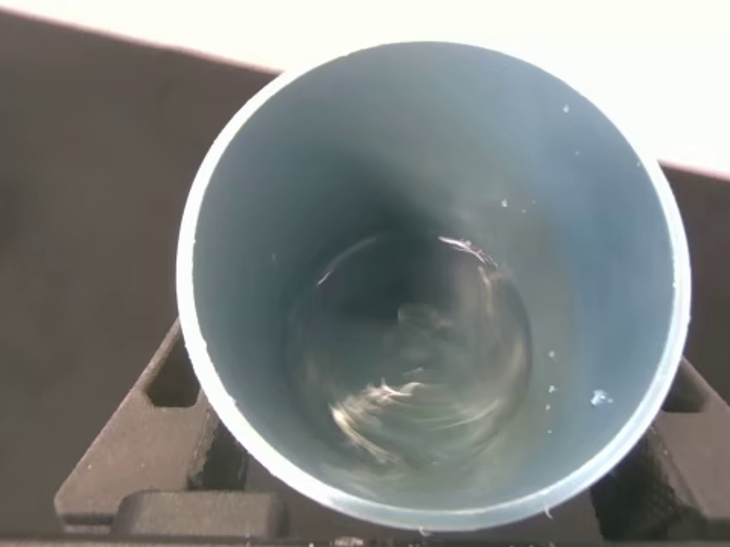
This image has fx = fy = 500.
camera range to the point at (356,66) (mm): 78
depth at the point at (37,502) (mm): 293
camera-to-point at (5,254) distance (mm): 359
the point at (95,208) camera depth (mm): 378
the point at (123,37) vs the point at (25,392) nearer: point at (25,392)
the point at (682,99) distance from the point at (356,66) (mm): 479
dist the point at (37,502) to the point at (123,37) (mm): 389
